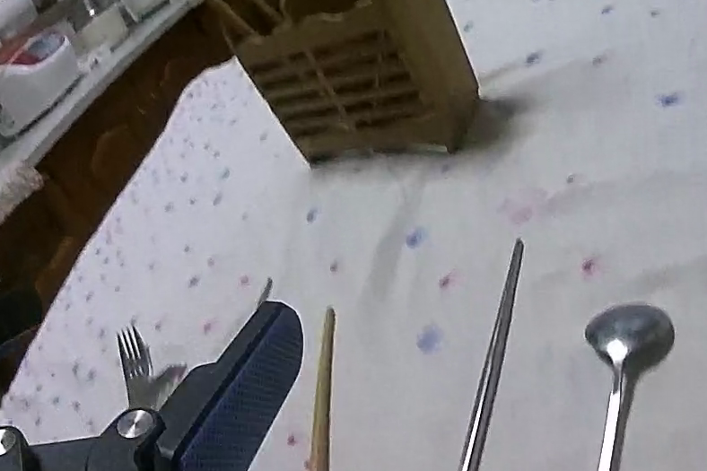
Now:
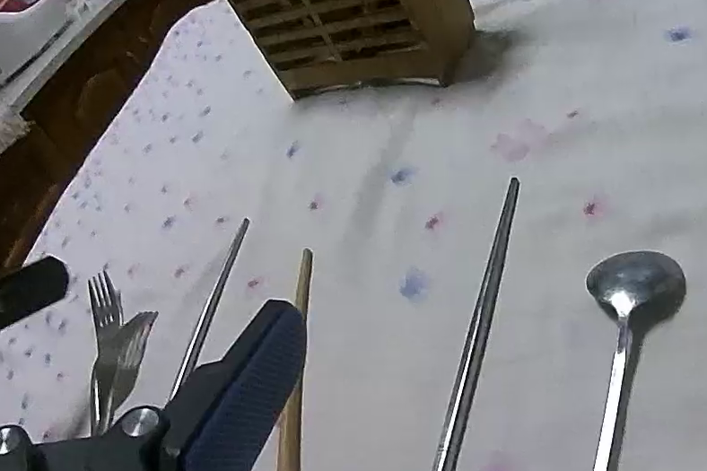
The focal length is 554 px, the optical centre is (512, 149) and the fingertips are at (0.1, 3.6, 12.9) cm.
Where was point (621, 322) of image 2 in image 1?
[616, 368]
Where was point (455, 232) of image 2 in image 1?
[466, 291]
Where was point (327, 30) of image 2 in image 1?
[341, 102]
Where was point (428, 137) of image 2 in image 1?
[438, 203]
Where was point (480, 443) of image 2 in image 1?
out of view
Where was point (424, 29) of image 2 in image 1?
[432, 100]
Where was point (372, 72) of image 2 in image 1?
[384, 140]
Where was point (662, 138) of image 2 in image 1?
[653, 198]
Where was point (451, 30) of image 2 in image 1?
[457, 99]
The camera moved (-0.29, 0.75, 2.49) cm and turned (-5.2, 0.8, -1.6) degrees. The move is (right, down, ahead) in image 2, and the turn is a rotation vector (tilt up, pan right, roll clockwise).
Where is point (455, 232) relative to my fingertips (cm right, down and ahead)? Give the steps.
Same point in image 1: (466, 291)
Lens distortion: small
Without the rotation = (466, 291) rotated by (5.2, -0.8, 1.6) degrees = (456, 237)
Shift in y = 237 - 232 = 5 px, too small to triangulate
Estimated depth ≈ 25.2 cm
Right of the camera = (x - centre x) * depth / focal length = (455 - 512) * 25.2 / 554 = -2.6 cm
Down from the camera = (y - centre y) * depth / focal length = (232 - 149) * 25.2 / 554 = 3.8 cm
From the fingertips = (right, down, depth) - fingertips = (-2.6, 3.8, 25.2) - (0.1, 3.6, 12.9) = (-2.7, 0.2, 12.3) cm
Between the fingers? no
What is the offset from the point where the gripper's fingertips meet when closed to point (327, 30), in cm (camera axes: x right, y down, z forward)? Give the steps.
Same point in image 1: (341, 102)
Lens distortion: too large to triangulate
Estimated depth ≈ 34.2 cm
Right of the camera ≈ -12.1 cm
Down from the camera ≈ -7.7 cm
From the fingertips = (right, down, depth) - fingertips = (-12.1, -7.7, 34.2) - (0.1, 3.6, 12.9) = (-12.2, -11.3, 21.3) cm
Between the fingers? no
